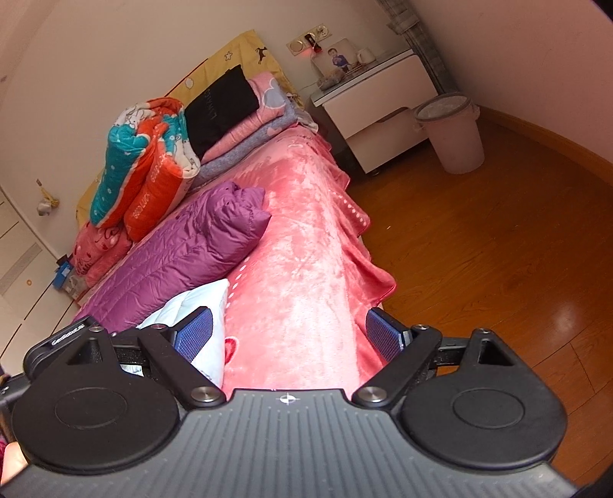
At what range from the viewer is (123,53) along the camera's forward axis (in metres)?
1.276

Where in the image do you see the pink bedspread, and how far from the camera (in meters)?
[303,245], 0.396 meters

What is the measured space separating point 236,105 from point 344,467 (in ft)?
4.119

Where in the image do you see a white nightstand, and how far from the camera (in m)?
[379, 104], 1.058 m

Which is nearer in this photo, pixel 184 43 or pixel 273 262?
pixel 273 262

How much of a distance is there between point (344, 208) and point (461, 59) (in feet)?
3.359

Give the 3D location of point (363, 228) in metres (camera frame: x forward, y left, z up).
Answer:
(0.702, -0.186, 0.029)

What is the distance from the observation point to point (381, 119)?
109.9 cm

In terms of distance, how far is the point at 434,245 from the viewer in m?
0.778

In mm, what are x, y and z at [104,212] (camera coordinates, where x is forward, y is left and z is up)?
(1216, 937, 142)

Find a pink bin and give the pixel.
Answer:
(452, 130)

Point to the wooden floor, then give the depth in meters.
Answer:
(498,249), 0.609 meters

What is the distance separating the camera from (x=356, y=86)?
40.46 inches

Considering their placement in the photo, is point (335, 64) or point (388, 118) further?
point (335, 64)

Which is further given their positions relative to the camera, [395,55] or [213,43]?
[213,43]

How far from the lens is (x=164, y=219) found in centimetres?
127.2

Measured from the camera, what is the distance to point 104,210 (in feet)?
3.963

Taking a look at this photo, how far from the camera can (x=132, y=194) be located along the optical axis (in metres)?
1.175

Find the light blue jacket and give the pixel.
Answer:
(203, 303)

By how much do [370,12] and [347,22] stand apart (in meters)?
0.155

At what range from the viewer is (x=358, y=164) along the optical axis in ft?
4.495

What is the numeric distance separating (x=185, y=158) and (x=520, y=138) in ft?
4.697
